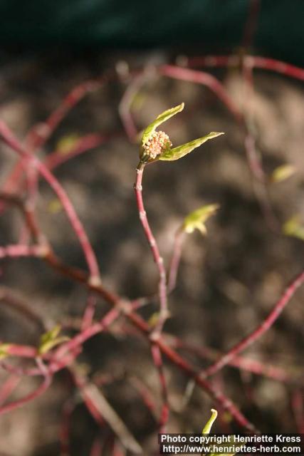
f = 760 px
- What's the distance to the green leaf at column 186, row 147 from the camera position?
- 9.7 in
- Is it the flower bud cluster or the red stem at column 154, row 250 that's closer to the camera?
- the flower bud cluster
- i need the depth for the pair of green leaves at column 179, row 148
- 9.9 in
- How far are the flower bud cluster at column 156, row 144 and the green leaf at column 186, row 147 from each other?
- 0.4 in
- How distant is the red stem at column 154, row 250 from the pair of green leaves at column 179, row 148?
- 2.9 in
